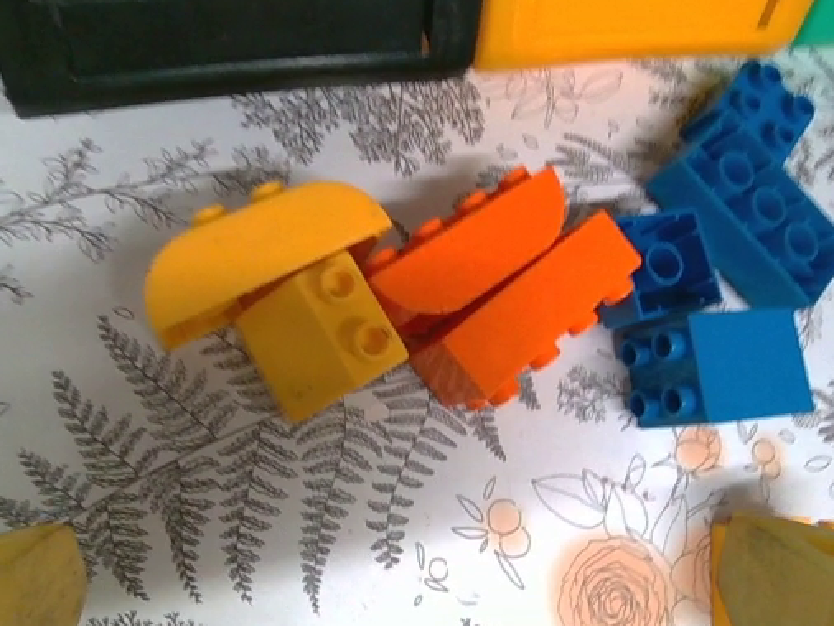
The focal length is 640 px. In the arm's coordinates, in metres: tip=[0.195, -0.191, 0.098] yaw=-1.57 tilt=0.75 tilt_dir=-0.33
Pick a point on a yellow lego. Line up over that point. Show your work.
Yellow lego: at (318, 331)
Where the gripper would land: (308, 517)
Gap right in the image: about -0.003 m
Gap up in the image: about 0.045 m
Image right, in the arm's axes = (cos(yaw), sin(yaw)) = (cos(-1.57), sin(-1.57)) = (0.001, -1.000)
Image up, in the arm's axes = (-sin(yaw), cos(yaw)) = (1.000, 0.001)
Move = gap right * image right + gap up * image up = -0.003 * (0.001, -1.000) + 0.045 * (1.000, 0.001) = (0.045, 0.003) m
Goal = tip + move = (0.195, -0.191) + (0.045, 0.003) = (0.240, -0.188) m
Distance to move = sqrt(0.045^2 + 0.003^2) = 0.045 m
Lined up already (within 0.02 m)? 0.045 >= 0.02, so no
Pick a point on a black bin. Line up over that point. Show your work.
Black bin: at (106, 14)
Where the gripper would land: (308, 517)
Gap right in the image: about -0.055 m
Gap up in the image: about 0.113 m
Image right, in the arm's axes = (cos(yaw), sin(yaw)) = (cos(-1.57), sin(-1.57)) = (0.001, -1.000)
Image up, in the arm's axes = (-sin(yaw), cos(yaw)) = (1.000, 0.001)
Move = gap right * image right + gap up * image up = -0.055 * (0.001, -1.000) + 0.113 * (1.000, 0.001) = (0.113, 0.055) m
Goal = tip + move = (0.195, -0.191) + (0.113, 0.055) = (0.308, -0.136) m
Distance to move = sqrt(0.113^2 + 0.055^2) = 0.126 m
Lined up already (within 0.02 m)? 0.126 >= 0.02, so no
